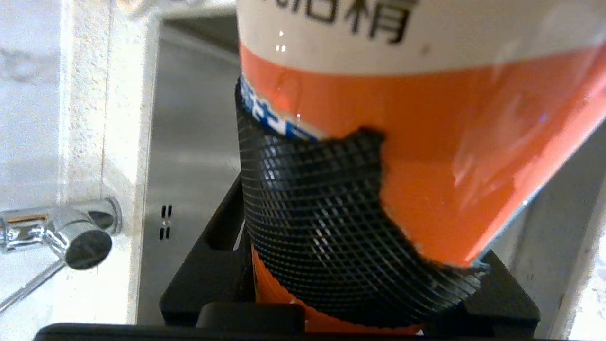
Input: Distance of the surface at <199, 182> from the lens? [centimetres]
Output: 41.5
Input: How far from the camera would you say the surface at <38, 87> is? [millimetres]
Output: 332
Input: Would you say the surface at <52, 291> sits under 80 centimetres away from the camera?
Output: Yep
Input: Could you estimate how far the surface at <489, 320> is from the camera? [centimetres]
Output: 7.3
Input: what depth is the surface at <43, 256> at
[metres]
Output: 0.383
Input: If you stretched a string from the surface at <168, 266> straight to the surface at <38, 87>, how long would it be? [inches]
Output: 10.1
